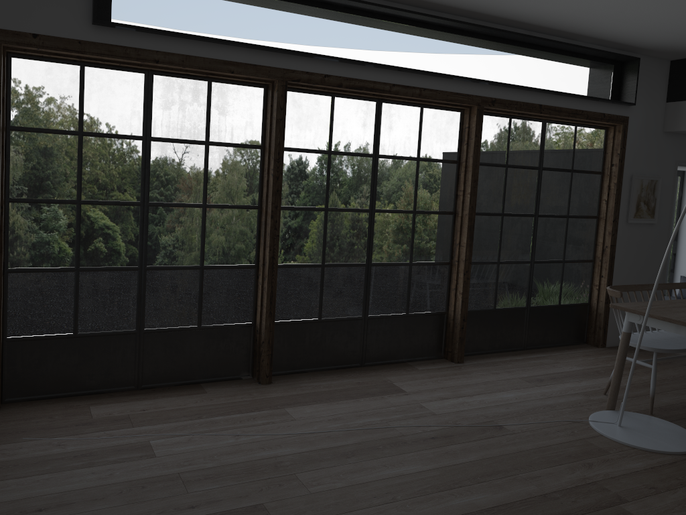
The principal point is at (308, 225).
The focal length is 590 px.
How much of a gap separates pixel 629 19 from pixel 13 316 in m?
4.87

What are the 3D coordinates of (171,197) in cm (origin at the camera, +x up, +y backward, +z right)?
(19, -401, -93)

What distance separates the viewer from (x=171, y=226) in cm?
403

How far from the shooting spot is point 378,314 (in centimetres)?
483

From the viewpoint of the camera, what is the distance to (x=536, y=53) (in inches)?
207

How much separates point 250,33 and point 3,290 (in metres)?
2.32

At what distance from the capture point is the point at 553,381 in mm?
4696

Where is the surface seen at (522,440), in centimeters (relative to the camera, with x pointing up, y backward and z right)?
(-129, -358, 129)

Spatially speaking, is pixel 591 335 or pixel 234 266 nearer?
pixel 234 266

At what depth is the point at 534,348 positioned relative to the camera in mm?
5620

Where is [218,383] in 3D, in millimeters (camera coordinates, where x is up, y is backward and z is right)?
(-1133, -4246, -643)

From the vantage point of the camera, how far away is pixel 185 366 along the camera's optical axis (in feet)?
13.7

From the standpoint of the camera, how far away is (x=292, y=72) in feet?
13.6

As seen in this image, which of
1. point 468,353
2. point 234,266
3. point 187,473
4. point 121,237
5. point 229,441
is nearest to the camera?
point 187,473

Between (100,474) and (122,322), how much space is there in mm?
1211

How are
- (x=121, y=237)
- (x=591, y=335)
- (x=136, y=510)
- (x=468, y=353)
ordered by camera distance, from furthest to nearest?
(x=591, y=335), (x=468, y=353), (x=121, y=237), (x=136, y=510)

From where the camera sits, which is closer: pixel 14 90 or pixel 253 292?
pixel 14 90

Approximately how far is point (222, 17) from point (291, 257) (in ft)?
5.79

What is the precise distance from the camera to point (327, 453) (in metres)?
3.26

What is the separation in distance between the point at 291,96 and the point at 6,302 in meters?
2.33

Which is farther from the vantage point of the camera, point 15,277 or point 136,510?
point 15,277

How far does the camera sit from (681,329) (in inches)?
147

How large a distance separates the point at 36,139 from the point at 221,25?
4.64 feet
